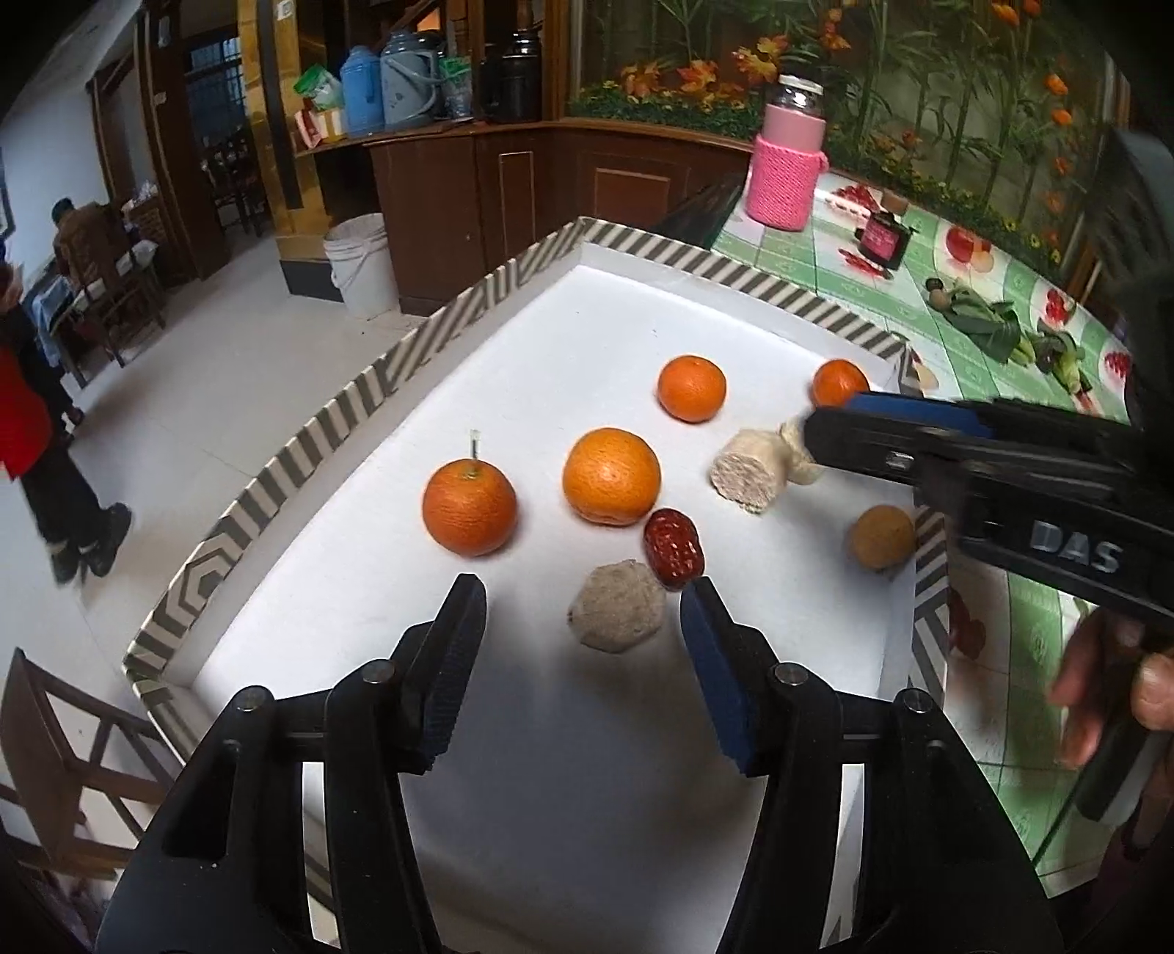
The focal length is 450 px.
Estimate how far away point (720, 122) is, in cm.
93.3
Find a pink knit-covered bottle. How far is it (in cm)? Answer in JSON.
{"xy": [785, 175], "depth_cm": 36.7}
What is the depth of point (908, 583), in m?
0.139
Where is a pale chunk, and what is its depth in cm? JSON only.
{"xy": [748, 470], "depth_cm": 15.9}
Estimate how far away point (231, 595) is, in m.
0.118
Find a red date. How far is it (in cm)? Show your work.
Pixel: (672, 547)
Opposite edges: (646, 555), (699, 541)
Apparent size = sqrt((699 - 646)**2 + (555 - 541)**2) = 55 px
True size ~ 1.8 cm
Distance from the camera = focal length * true size / apparent size = 450 * 1.8 / 55 = 14.7 cm
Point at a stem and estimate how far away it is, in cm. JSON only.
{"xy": [475, 445], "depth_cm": 17.9}
